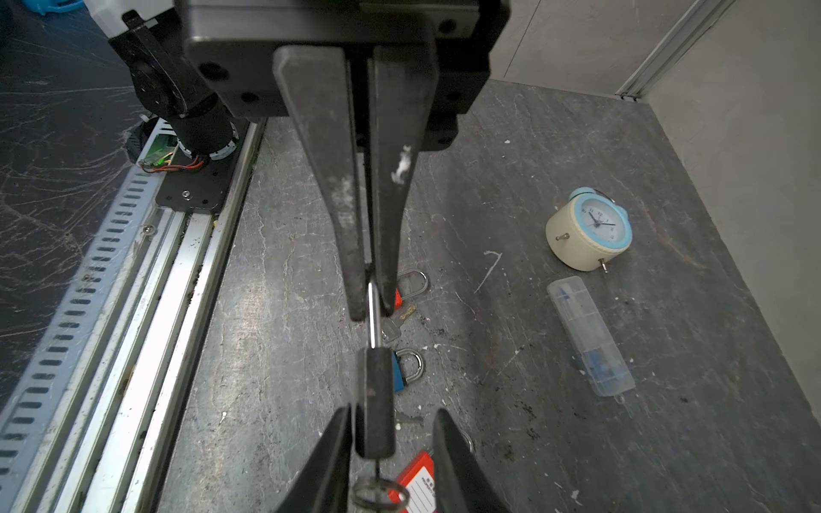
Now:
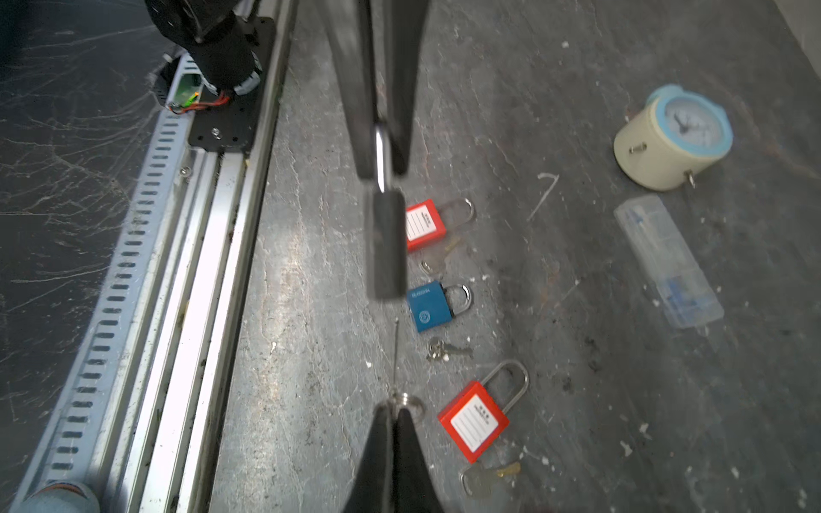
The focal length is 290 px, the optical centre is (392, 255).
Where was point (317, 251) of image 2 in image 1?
[278, 315]
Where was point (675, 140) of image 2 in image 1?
[589, 233]
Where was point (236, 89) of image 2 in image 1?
[211, 155]
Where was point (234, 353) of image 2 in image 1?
[179, 424]
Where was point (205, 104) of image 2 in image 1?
[177, 166]
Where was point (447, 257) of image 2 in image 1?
[403, 326]
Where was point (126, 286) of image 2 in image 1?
[64, 349]
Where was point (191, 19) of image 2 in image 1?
[179, 99]
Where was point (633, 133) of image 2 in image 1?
[559, 222]
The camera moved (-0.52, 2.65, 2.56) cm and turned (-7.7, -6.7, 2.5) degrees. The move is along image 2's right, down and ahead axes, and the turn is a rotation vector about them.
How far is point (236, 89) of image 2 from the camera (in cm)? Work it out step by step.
In image 1: (211, 155)
Lens distortion: small, but non-square pixels can throw off triangulation
Depth ~ 34.2 cm
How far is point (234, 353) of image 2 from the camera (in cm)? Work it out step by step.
In image 1: (179, 424)
Lens distortion: small, but non-square pixels can throw off triangulation
Depth ~ 27.4 cm
